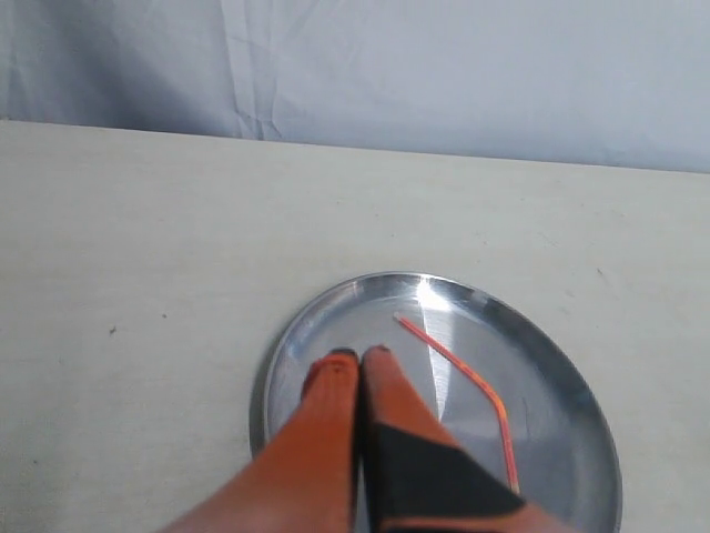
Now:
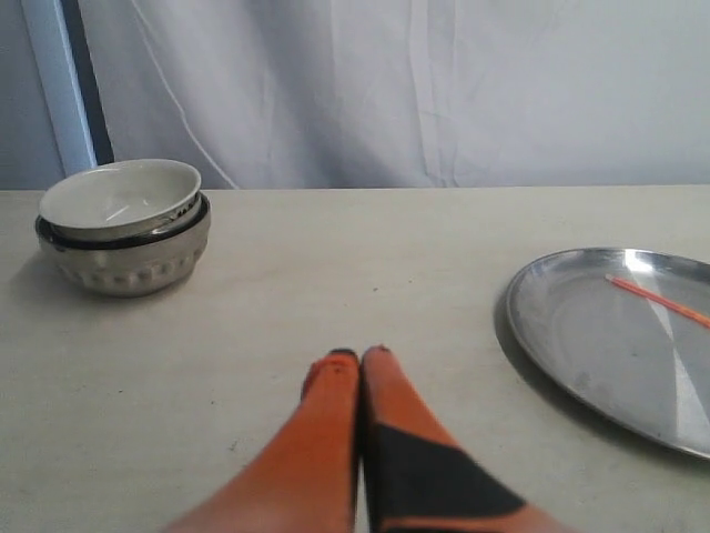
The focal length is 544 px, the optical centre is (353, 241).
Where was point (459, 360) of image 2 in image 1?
[191, 460]
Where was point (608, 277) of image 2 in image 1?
[396, 315]
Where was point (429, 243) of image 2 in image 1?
[208, 242]
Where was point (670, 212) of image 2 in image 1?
[488, 204]
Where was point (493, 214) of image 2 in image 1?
[300, 193]
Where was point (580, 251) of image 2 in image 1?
[381, 276]
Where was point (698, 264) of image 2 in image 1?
[488, 300]
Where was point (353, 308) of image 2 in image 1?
[71, 364]
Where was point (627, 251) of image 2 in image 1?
[423, 277]
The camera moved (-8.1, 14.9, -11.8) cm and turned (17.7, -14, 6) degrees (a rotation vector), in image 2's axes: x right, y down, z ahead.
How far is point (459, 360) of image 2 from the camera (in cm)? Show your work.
In image 1: (191, 460)
Lens distortion: small
Corrected for the turn = (191, 460) rotated by (-17.7, 14, -6) degrees = (348, 689)
Disparity in y = 689 − 360 = 329 px
Pixels from centre = 689 − 241 = 448 px
Depth = (focal length × move down − pixels from centre × move ahead) / disparity = (544 × 14.9 − 448 × (-11.8)) / 329 = (8105.6 − (-5286.4)) / 329 = 13392 / 329 = 40.7 cm
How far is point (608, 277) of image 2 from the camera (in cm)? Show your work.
In image 1: (396, 315)
Lens distortion: small
Corrected for the turn = (396, 315) rotated by (-17.7, 14, -6) degrees = (566, 497)
Disparity in y = 497 − 277 = 220 px
Pixels from centre = 497 − 241 = 256 px
Depth = (focal length × move down − pixels from centre × move ahead) / disparity = (544 × 14.9 − 256 × (-11.8)) / 220 = (8105.6 − (-3020.8)) / 220 = 11126.4 / 220 = 50.6 cm
